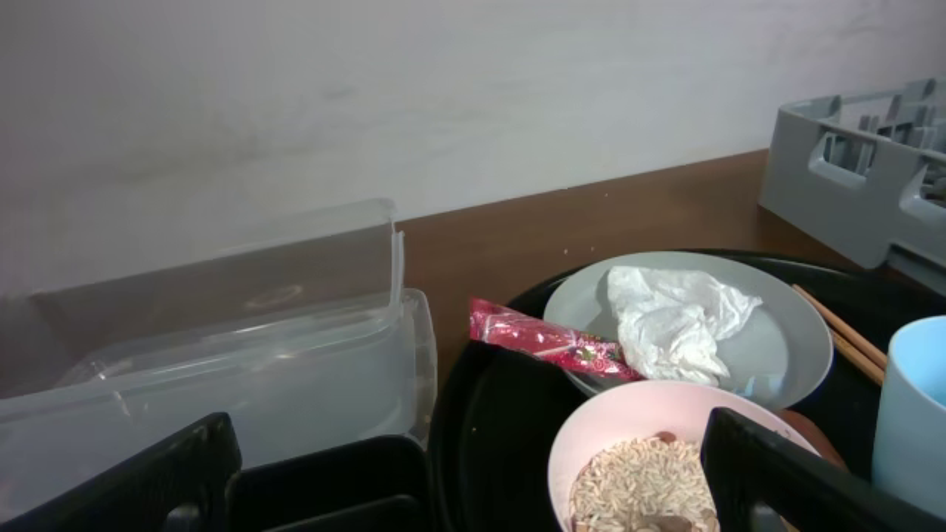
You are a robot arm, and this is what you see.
Query: Given that the shallow black tray seen at <510, 398> won't move, must the cup seen at <911, 415> go left or right to reach it?
Result: Left.
Query: To end up at the shallow black tray seen at <510, 398>, should the chopstick seen at <859, 342> be nudged left or right?
Result: Left.
Query: depth check: moving the shallow black tray seen at <510, 398> to the cup seen at <911, 415>, does it go closer to the camera or farther from it?
Result: Closer.
Query: With the camera as the reference point, is the chopstick seen at <859, 342> farther or closer than the cup seen at <911, 415>?
Result: Farther.
